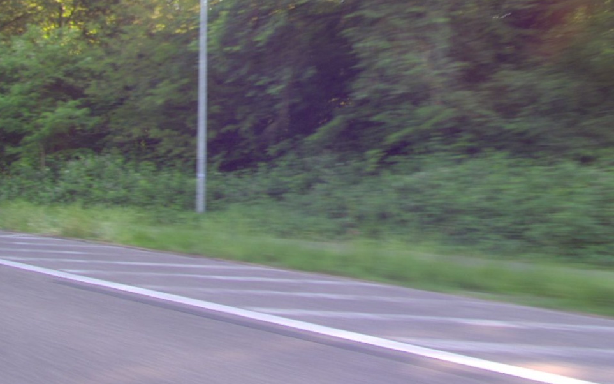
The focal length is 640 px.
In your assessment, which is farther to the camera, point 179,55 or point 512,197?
point 179,55

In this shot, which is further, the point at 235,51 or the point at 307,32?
the point at 307,32

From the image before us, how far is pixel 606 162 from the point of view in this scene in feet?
53.0

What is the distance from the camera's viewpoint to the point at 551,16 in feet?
85.6

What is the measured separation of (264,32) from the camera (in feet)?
59.8

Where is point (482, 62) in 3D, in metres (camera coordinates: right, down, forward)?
(5.27, -3.82, 19.32)

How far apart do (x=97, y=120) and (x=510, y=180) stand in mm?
18178

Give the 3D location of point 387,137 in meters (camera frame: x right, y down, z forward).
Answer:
(2.36, -1.56, 18.83)

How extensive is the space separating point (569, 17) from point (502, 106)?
905cm

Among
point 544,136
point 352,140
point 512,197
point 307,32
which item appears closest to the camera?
point 512,197

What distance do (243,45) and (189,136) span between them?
7.32 m

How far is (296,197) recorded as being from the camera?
60.0 feet

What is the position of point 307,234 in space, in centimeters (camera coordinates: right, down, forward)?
(-1, 94, 1476)

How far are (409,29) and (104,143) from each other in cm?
1365

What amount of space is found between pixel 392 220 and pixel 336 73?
9.81 m

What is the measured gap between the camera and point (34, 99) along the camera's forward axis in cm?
2320

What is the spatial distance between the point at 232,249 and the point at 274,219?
4198mm

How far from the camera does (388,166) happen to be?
19.1m

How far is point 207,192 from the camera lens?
59.2ft

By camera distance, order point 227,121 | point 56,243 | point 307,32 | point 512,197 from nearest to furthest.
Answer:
point 56,243 < point 512,197 < point 307,32 < point 227,121

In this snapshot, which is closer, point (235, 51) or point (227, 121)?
point (235, 51)

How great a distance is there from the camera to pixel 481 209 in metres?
13.0

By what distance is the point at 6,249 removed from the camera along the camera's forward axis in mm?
11976
